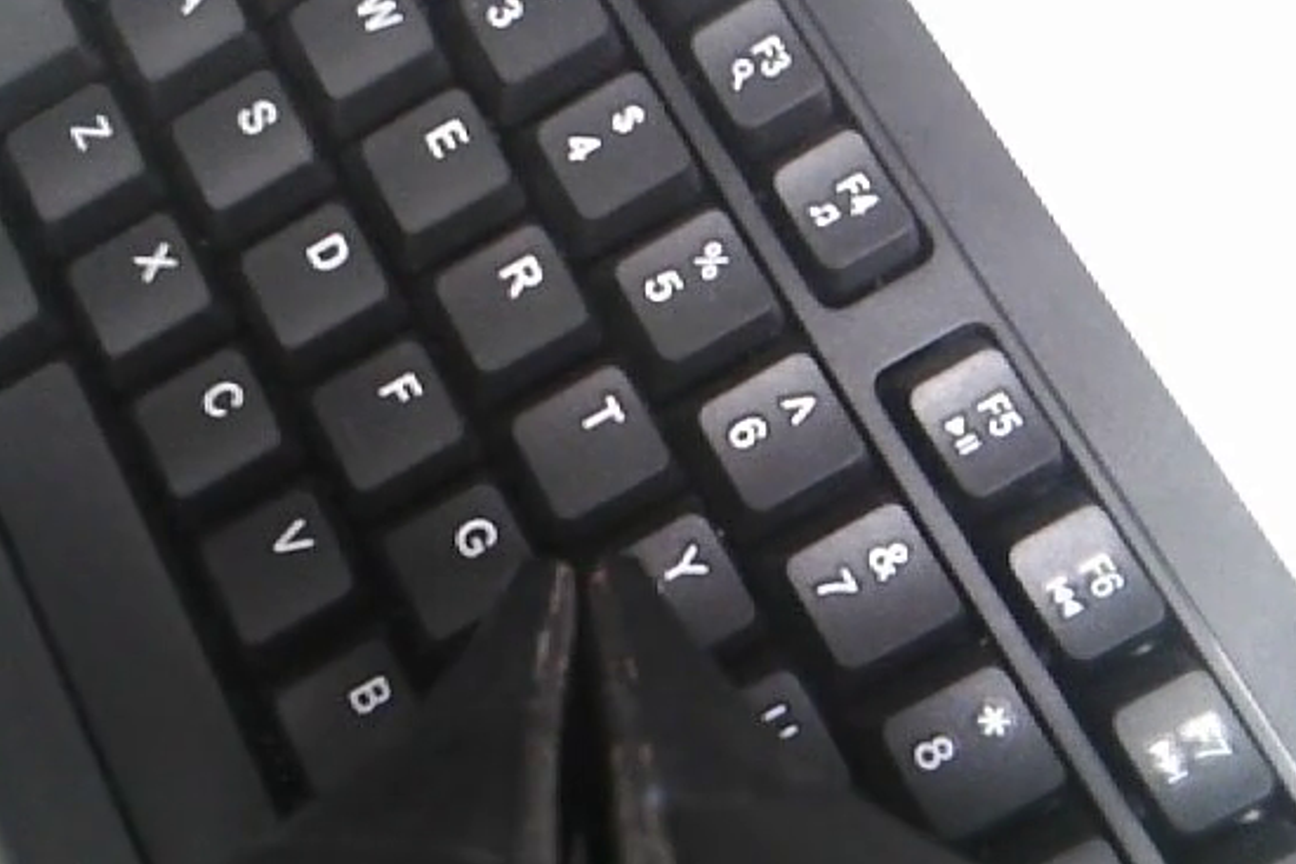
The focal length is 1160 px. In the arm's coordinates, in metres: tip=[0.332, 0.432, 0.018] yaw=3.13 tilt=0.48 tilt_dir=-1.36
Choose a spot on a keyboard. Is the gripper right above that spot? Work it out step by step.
Keyboard: pixel (314, 243)
Spot straight below the gripper: (580, 695)
Gap right in the picture: about -0.033 m
Gap up in the picture: about 0.051 m
Picture right, in the arm's axes = (cos(yaw), sin(yaw)) = (cos(3.13), sin(3.13)) = (-1.000, 0.012)
Picture up, in the arm's axes = (-sin(yaw), cos(yaw)) = (-0.012, -1.000)
Move = gap right * picture right + gap up * picture up = -0.033 * (-1.000, 0.012) + 0.051 * (-0.012, -1.000) = (0.032, -0.051) m
Target = tip + move = (0.332, 0.432) + (0.032, -0.051) = (0.364, 0.381) m
Distance to move = sqrt(0.032^2 + (-0.051)^2) = 0.060 m
Lined up (within 0.02 m)? 0.060 >= 0.02, so no
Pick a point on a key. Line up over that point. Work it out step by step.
Key: pixel (22, 55)
Spot straight below the gripper: (580, 695)
Gap right in the picture: about -0.071 m
Gap up in the picture: about 0.074 m
Picture right, in the arm's axes = (cos(yaw), sin(yaw)) = (cos(3.13), sin(3.13)) = (-1.000, 0.012)
Picture up, in the arm's axes = (-sin(yaw), cos(yaw)) = (-0.012, -1.000)
Move = gap right * picture right + gap up * picture up = -0.071 * (-1.000, 0.012) + 0.074 * (-0.012, -1.000) = (0.070, -0.075) m
Target = tip + move = (0.332, 0.432) + (0.070, -0.075) = (0.402, 0.357) m
Distance to move = sqrt(0.070^2 + (-0.075)^2) = 0.103 m
Lined up before moving (within 0.02 m)? 0.103 >= 0.02, so no
